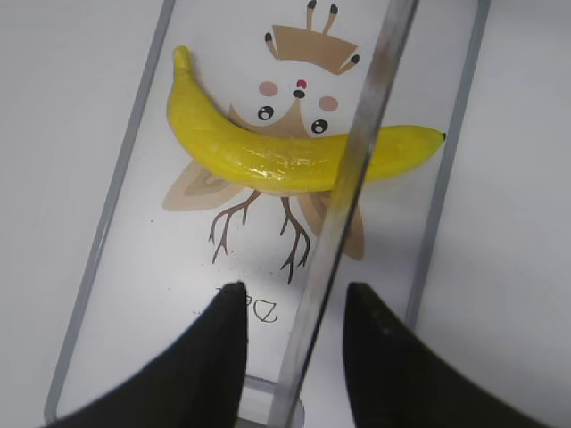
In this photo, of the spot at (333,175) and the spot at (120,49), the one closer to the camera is the spot at (333,175).
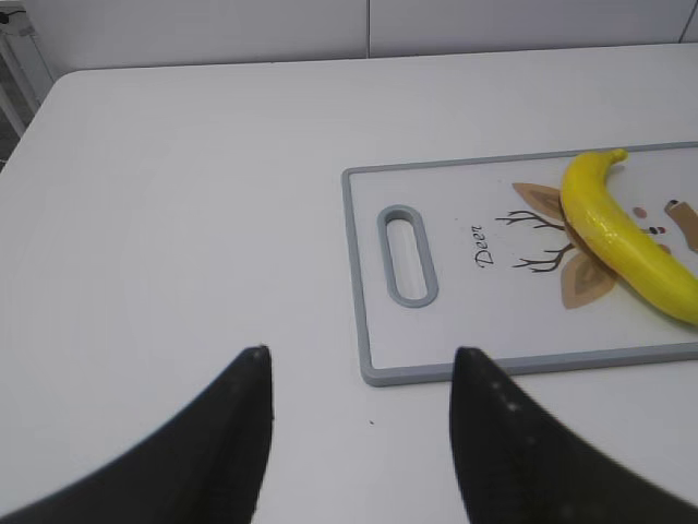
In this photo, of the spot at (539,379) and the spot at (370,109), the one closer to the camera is the spot at (539,379).
